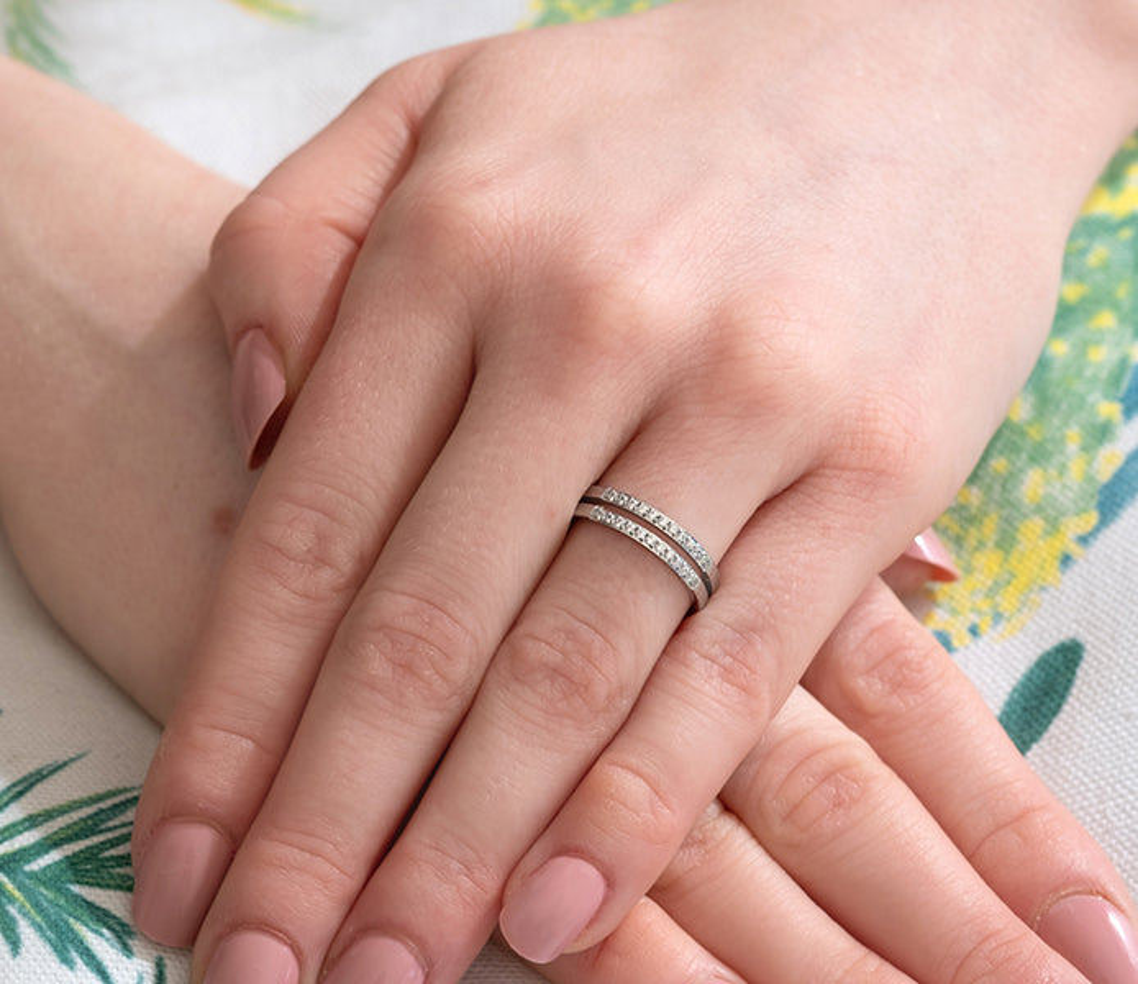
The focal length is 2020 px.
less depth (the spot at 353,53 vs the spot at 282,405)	the spot at 282,405
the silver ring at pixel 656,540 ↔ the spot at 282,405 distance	6 centimetres
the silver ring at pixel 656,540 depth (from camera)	24 centimetres
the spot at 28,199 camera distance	30 centimetres
